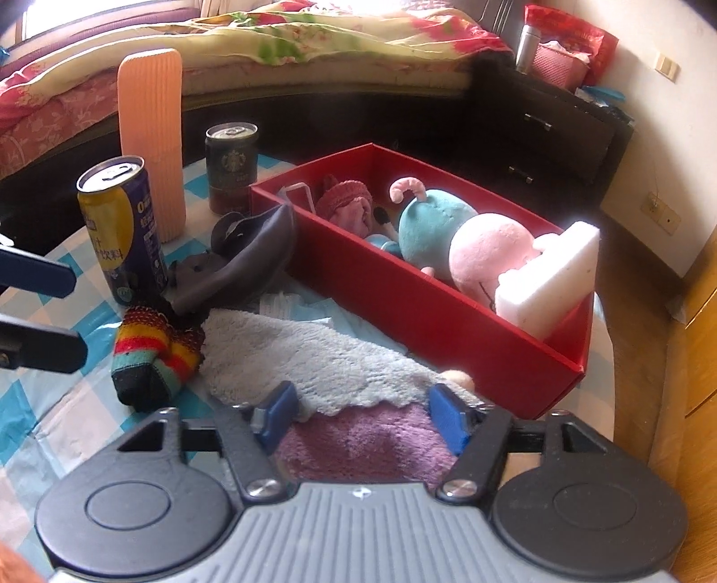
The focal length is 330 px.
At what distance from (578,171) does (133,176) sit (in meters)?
1.019

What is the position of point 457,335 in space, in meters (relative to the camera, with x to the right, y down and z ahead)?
(0.062, 0.015, 0.208)

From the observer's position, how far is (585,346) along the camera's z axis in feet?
0.583

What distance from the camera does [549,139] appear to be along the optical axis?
2.523 feet

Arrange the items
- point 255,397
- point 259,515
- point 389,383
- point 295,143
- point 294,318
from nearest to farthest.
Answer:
point 259,515 < point 389,383 < point 255,397 < point 294,318 < point 295,143

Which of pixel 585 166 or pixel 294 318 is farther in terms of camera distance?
pixel 585 166

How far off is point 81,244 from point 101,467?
1.143ft

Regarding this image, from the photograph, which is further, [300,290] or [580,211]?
[580,211]

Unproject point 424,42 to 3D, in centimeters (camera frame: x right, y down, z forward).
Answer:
(18.6, -79.3, 73.4)

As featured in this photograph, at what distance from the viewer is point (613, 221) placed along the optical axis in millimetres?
990

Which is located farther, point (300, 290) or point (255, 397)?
point (300, 290)

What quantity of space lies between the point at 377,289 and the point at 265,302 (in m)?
0.083

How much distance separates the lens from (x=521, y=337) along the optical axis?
6.98 inches

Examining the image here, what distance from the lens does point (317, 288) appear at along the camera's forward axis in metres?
0.267

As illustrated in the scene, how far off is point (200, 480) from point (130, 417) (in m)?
0.173

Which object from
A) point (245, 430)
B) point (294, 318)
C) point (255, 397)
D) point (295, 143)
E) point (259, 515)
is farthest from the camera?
point (295, 143)

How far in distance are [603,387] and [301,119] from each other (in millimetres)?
712

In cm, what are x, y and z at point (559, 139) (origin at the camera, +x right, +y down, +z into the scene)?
(57.1, -49.7, 74.6)

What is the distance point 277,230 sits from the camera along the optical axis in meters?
0.231

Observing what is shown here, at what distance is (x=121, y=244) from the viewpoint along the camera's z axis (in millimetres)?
183

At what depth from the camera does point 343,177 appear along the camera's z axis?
0.340 meters

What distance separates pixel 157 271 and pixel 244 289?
0.077m

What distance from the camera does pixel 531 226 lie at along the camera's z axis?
298 millimetres
